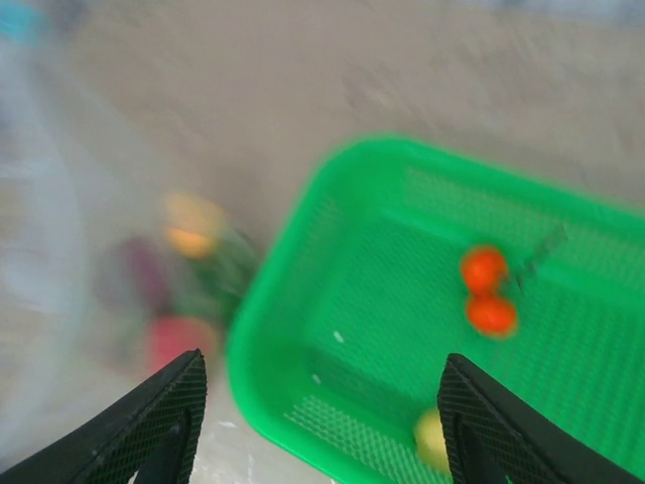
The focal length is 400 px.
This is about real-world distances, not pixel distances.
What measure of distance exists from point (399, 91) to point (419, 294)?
0.797ft

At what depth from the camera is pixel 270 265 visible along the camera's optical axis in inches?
12.98

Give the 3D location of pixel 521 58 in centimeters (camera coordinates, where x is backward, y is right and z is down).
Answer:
(-45.2, 23.1, -20.7)

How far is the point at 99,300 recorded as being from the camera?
0.461 m

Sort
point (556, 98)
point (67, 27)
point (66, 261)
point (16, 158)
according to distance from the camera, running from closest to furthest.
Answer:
point (556, 98)
point (66, 261)
point (16, 158)
point (67, 27)

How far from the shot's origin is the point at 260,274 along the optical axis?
1.079 feet

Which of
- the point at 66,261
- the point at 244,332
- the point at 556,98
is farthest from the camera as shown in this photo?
the point at 66,261

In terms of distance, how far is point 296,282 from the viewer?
0.357 m

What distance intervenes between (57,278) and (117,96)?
0.261 m

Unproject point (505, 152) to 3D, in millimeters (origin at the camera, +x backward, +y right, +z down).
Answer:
(-421, 198, -92)

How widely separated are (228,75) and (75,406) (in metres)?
0.437

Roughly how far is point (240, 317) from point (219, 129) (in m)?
0.277

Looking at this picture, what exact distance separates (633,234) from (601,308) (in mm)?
101

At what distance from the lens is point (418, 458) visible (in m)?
0.326

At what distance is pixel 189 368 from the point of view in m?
0.086

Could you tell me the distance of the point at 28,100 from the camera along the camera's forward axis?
583mm

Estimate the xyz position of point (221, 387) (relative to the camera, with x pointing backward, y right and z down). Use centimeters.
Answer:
(-40.4, -10.1, 15.1)

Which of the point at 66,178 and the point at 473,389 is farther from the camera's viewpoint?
the point at 66,178

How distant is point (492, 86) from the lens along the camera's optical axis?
44.8 centimetres

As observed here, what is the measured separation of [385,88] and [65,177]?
0.434 m

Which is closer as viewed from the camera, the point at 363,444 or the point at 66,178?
the point at 363,444

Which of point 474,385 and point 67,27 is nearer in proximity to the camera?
point 474,385

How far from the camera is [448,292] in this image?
0.386 m
